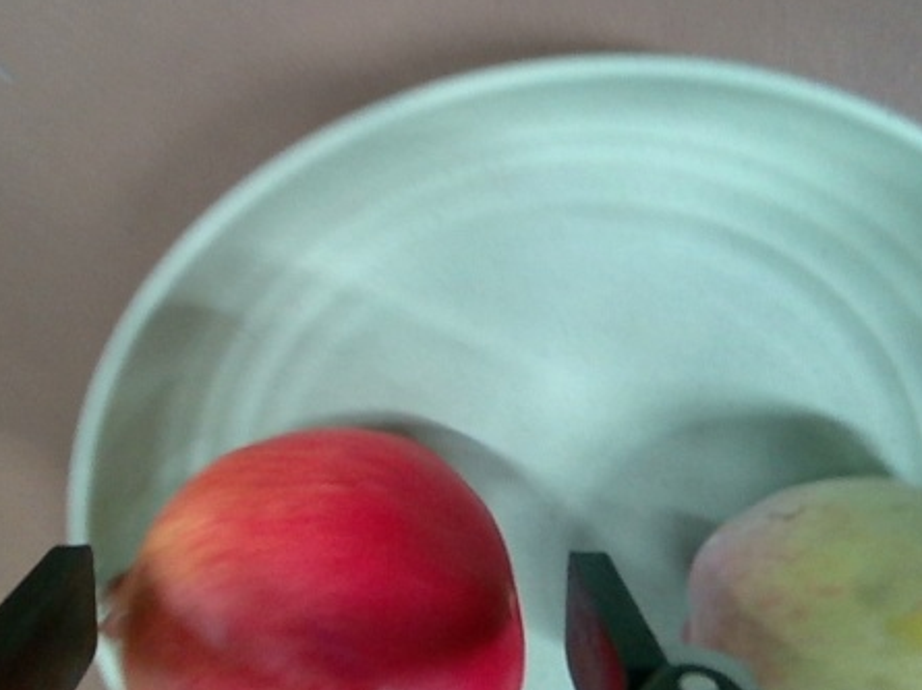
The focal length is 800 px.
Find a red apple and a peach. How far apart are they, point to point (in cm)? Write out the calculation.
Red apple: pixel (324, 606), depth ≈ 13.9 cm
Peach: pixel (883, 595), depth ≈ 14.2 cm
Gap in the image plane ≈ 9.9 cm
Depth gap = 14.2 - 13.9 = 0.3 cm
Straight-line distance = √(gap in the image plane² + depth gap²) = √(9.9² + 0.3²) = 9.9 cm
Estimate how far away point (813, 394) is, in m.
0.181
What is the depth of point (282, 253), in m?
0.175
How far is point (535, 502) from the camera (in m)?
0.195
